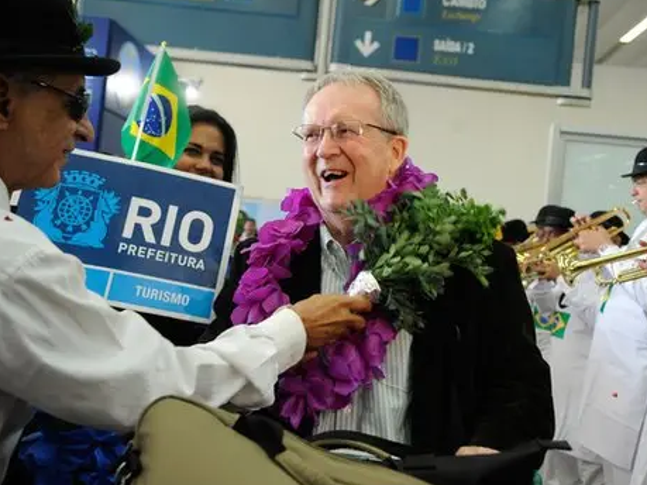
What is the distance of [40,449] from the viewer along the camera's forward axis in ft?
6.77

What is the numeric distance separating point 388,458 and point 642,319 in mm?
3460

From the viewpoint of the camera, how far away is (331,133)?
2144 mm

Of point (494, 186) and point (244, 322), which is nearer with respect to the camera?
point (244, 322)

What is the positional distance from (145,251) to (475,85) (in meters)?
2.47

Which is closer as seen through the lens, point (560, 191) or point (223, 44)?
point (223, 44)

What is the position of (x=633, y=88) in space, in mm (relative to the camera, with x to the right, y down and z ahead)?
(4698, -2339, 11634)

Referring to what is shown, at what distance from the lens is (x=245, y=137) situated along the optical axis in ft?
36.5

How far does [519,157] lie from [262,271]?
9.47 m

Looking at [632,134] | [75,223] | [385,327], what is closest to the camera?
[385,327]

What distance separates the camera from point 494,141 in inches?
436

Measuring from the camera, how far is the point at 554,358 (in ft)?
19.2

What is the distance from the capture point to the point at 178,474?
1212mm

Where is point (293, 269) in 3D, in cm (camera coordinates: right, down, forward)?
(-8, 8, 222)

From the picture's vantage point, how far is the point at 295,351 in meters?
1.73

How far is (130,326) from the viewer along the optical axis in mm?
1425

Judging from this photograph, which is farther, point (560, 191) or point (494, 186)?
point (494, 186)

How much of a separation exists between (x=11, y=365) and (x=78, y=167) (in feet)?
3.84

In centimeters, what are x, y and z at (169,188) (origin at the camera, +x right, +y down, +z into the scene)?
(-47, -17, 240)

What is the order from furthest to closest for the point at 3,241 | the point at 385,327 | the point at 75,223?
the point at 75,223, the point at 385,327, the point at 3,241

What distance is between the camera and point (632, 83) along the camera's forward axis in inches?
457

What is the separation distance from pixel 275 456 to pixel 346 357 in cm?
69

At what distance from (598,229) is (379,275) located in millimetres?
3467
